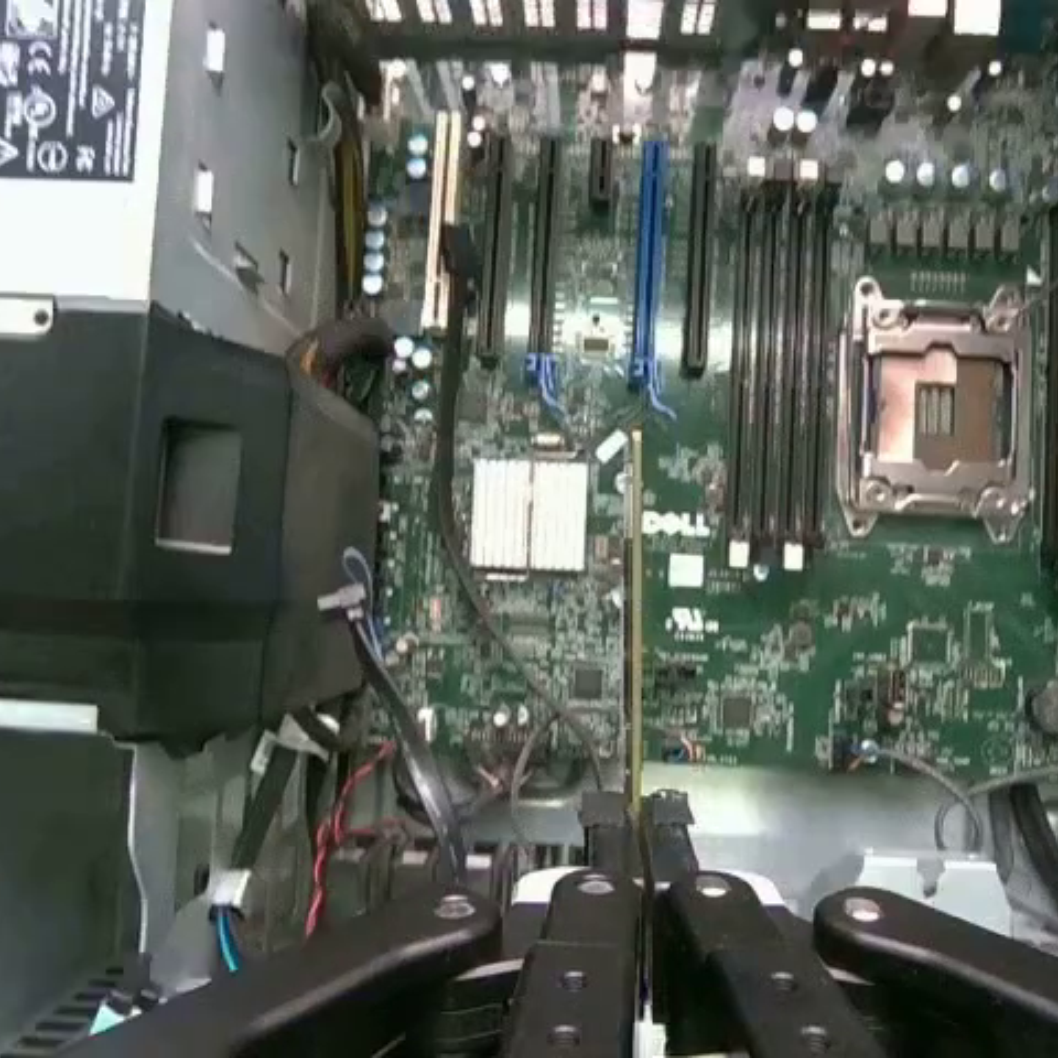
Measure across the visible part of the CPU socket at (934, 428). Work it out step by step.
Real size: about 8.3 cm
Edges: (934, 303), (934, 514)
Size in the image = 514 - 303 = 211 px
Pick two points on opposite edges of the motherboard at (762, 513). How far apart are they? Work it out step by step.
Real size: about 28.3 cm
Edges: (762, 56), (762, 763)
Size in the image = 763 - 56 = 707 px
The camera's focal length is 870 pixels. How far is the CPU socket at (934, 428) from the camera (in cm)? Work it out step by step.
Depth = focal length * real size / size in the image = 870 * 8.3 / 211 = 34.2 cm
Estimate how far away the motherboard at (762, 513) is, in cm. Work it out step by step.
Depth = focal length * real size / size in the image = 870 * 28.3 / 707 = 34.8 cm
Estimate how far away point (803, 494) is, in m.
0.34
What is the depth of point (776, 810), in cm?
34.3
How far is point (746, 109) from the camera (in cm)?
34.8
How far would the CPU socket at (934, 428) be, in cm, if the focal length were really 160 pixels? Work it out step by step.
Depth = focal length * real size / size in the image = 160 * 8.3 / 211 = 6.3 cm
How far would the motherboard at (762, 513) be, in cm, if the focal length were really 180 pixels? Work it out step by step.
Depth = focal length * real size / size in the image = 180 * 28.3 / 707 = 7.2 cm
